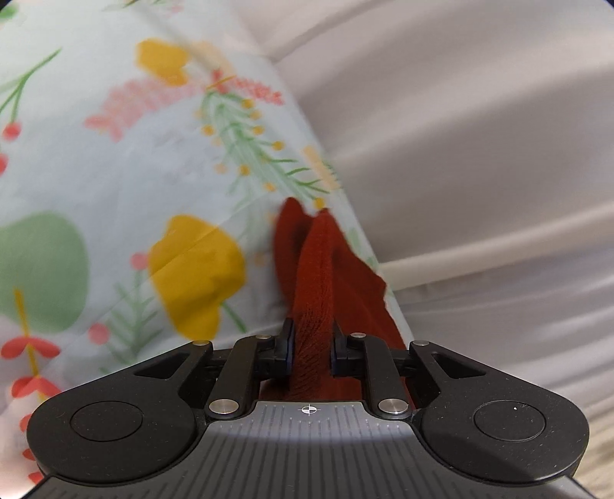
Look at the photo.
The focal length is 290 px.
viewer distance to the surface at (259, 266) (cm) = 21.7
more distant of the surface at (338, 98) / the surface at (233, 248) = surface at (338, 98)
foreground pick, the surface at (492, 50) vs the surface at (294, 42) = surface at (492, 50)
the surface at (502, 152) distance from lens (cm) = 31.0
true distance the surface at (338, 98) to the surface at (500, 67) (cm) = 23.7
the surface at (500, 67) camera distance (cm) = 25.4
